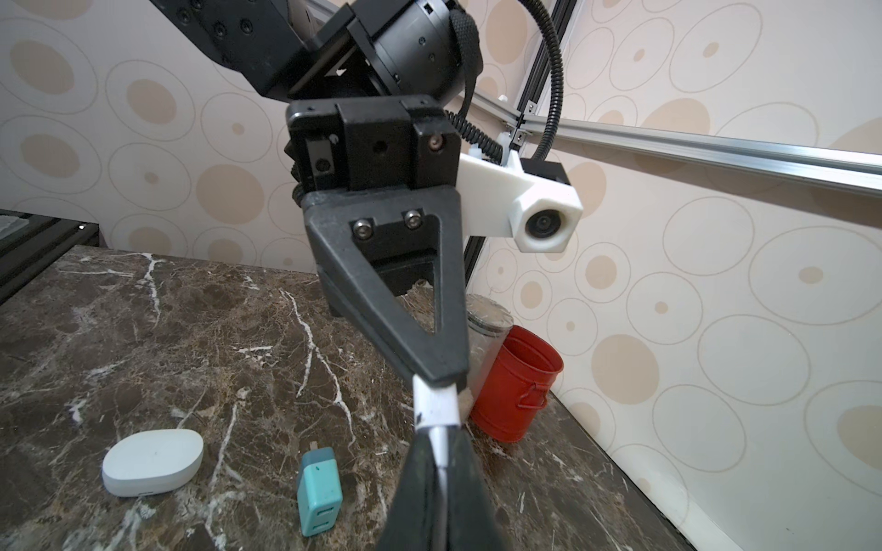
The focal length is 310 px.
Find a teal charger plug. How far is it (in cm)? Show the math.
Pixel: (319, 494)
Edges: (297, 490), (340, 485)
Apparent size = sqrt((340 - 297)^2 + (490 - 485)^2) = 43 px
Real size ≈ 3.7 cm
Depth = focal length * real size / apparent size = 310 * 3.7 / 43 = 26.7 cm
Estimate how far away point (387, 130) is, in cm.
12.4
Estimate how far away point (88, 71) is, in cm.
43.7
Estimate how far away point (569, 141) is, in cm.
63.7
